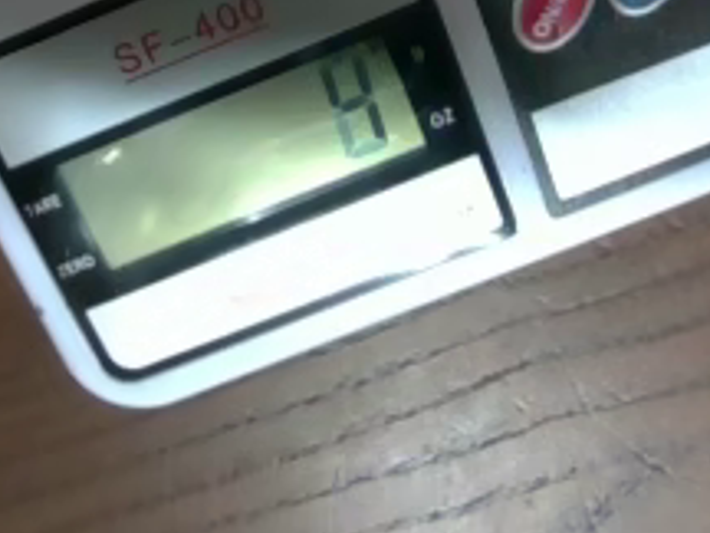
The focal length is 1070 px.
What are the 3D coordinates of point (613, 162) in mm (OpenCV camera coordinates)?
(39, -16, 162)

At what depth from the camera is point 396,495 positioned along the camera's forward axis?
193 millimetres

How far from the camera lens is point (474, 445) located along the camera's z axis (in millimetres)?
191

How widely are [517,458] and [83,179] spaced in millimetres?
91

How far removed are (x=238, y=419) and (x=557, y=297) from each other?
0.059 metres

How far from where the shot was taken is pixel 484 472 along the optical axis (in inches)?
7.59

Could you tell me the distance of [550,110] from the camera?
15.8cm

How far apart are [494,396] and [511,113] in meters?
0.055

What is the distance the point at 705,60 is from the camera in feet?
0.516

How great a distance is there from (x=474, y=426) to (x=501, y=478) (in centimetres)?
1.1

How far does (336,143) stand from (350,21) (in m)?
0.018

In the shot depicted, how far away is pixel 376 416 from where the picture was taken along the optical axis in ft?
0.621

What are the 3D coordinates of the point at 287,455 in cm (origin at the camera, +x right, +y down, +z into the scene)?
(-1.2, 3.3, 19.1)

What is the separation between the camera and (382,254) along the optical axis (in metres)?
0.165

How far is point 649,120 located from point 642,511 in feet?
0.248

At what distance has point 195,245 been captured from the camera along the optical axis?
0.530 feet

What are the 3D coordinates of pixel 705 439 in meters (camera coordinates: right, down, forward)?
(0.062, 0.030, 0.192)

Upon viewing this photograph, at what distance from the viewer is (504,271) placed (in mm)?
183
